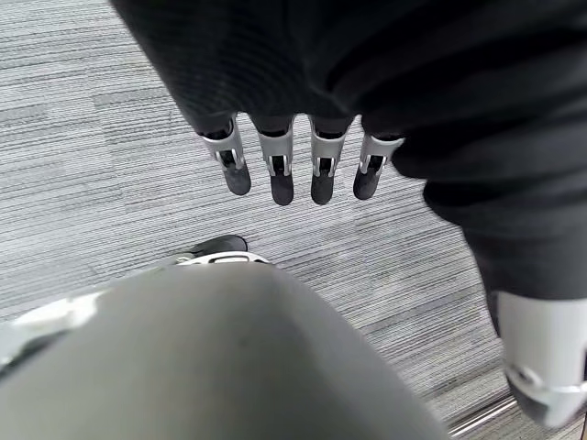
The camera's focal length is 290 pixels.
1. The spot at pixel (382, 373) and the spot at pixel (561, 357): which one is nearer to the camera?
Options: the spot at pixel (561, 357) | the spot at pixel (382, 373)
the spot at pixel (561, 357)
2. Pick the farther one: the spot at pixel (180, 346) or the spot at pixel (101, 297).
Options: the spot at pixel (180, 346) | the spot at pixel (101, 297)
the spot at pixel (101, 297)
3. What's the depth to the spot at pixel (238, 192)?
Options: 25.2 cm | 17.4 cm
17.4 cm
